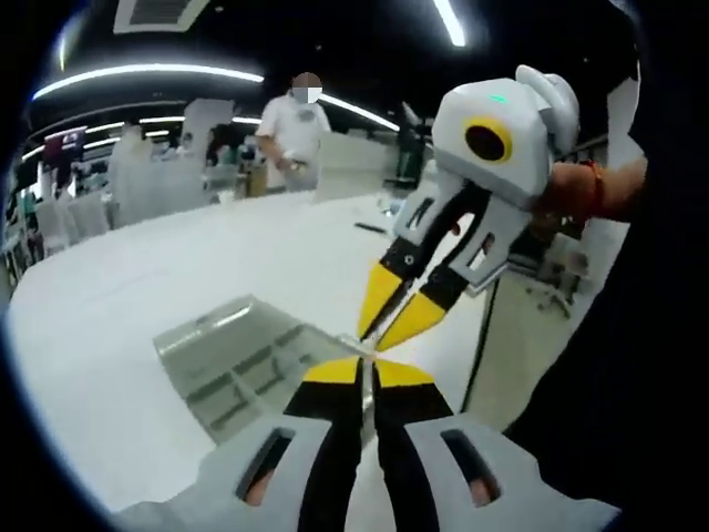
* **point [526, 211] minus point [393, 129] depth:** -463 cm
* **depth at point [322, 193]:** 116 cm
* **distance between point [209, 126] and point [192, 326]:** 509 cm
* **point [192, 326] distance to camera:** 23 cm
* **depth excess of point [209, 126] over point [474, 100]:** 334 cm
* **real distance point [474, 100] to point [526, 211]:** 8 cm
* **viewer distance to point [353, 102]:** 428 cm
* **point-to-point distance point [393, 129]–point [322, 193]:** 452 cm
